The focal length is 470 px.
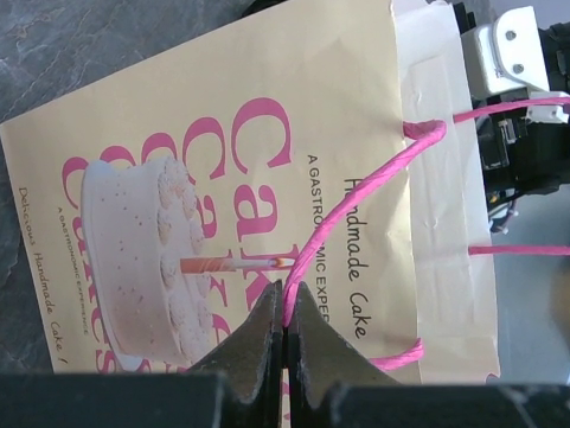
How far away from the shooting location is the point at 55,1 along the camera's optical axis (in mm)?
374

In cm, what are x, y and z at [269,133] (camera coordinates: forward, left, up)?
(18.8, 0.6, 3.2)

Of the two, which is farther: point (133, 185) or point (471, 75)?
point (471, 75)

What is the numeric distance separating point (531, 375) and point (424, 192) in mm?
646

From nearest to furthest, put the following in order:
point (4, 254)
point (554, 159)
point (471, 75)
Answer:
point (471, 75)
point (4, 254)
point (554, 159)

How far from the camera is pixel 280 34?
18.3 centimetres

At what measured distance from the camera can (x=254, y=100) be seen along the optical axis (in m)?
0.191

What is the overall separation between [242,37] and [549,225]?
0.783 meters

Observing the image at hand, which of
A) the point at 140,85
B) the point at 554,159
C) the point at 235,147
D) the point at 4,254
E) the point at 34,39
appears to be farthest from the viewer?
the point at 554,159

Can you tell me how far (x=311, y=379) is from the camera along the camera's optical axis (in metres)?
0.073

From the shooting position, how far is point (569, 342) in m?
0.807

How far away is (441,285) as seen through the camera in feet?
0.779

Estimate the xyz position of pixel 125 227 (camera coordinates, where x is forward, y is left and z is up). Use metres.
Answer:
(0.239, 0.082, -0.007)

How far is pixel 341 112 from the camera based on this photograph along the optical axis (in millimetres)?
173

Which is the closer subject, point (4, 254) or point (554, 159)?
point (4, 254)

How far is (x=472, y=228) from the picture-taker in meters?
0.237

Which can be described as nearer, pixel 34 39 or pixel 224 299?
pixel 224 299

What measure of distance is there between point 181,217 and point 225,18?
314 mm

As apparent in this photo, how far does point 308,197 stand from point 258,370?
11.0 cm

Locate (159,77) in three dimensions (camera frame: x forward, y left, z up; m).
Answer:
(0.220, 0.059, 0.064)

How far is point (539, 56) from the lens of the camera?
277 mm

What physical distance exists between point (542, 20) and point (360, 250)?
79.7 centimetres

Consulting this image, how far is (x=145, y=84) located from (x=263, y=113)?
7.2cm
